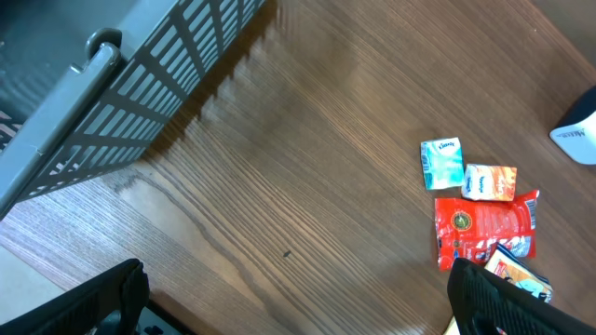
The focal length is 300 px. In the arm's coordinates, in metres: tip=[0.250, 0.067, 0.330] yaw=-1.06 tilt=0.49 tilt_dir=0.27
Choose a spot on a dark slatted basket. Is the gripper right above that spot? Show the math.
Dark slatted basket: pixel (141, 103)
Spot straight below the gripper: (267, 195)
Offset right in the picture: about -0.114 m
Offset up in the picture: about 0.090 m
Picture right, in the arm's axes = (cos(yaw), sin(yaw)) = (cos(-1.06), sin(-1.06)) = (0.489, -0.872)
Picture up, in the arm's axes = (-sin(yaw), cos(yaw)) = (0.872, 0.489)
Move = offset right * picture right + offset up * picture up = -0.114 * (0.489, -0.872) + 0.090 * (0.872, 0.489) = (0.023, 0.143) m
Target = tip + move = (0.250, 0.067) + (0.023, 0.143) = (0.273, 0.210) m
Length of the move = sqrt(0.023^2 + 0.143^2) = 0.145 m
Lined up (within 0.02 m)? 0.145 >= 0.02, so no
